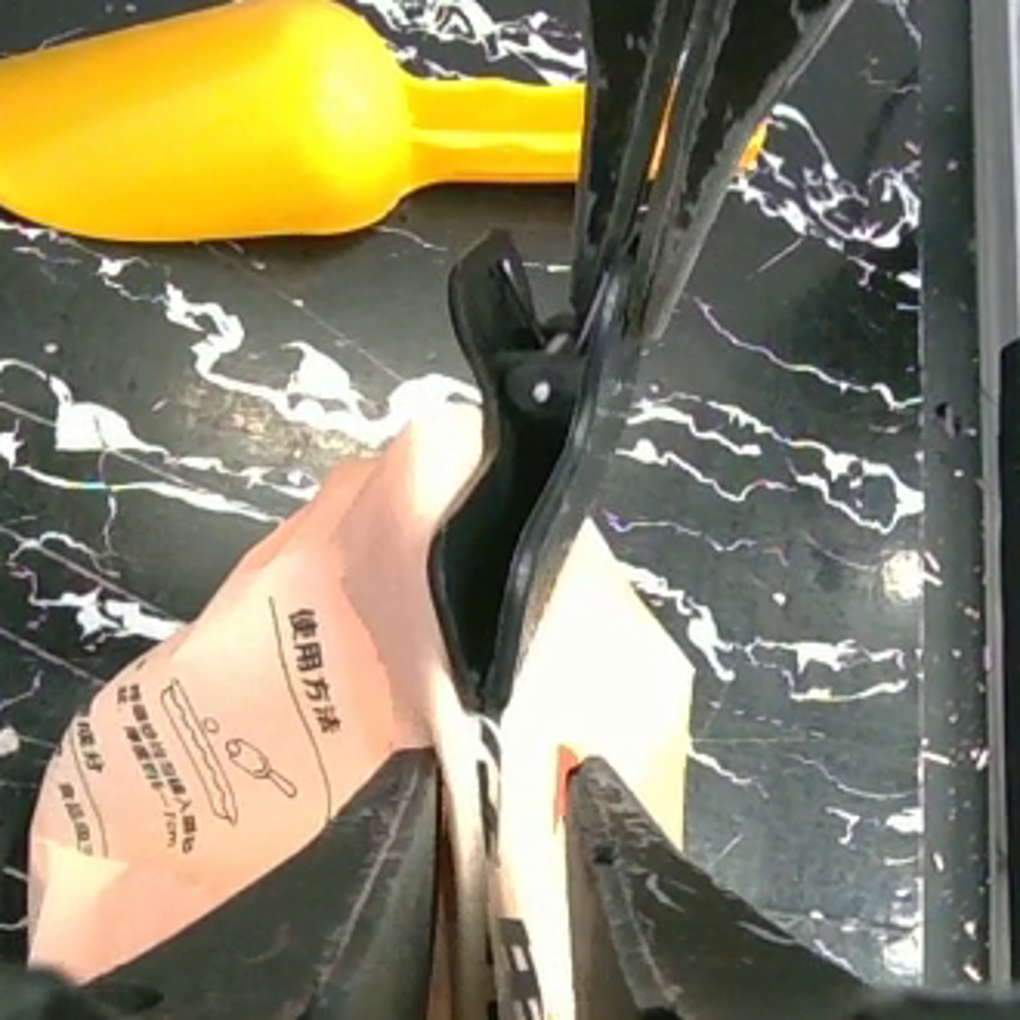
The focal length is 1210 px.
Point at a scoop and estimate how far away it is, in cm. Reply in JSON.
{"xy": [267, 115], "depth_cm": 29.9}
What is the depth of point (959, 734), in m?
0.39
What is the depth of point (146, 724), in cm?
18.7
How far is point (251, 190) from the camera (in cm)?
30.9
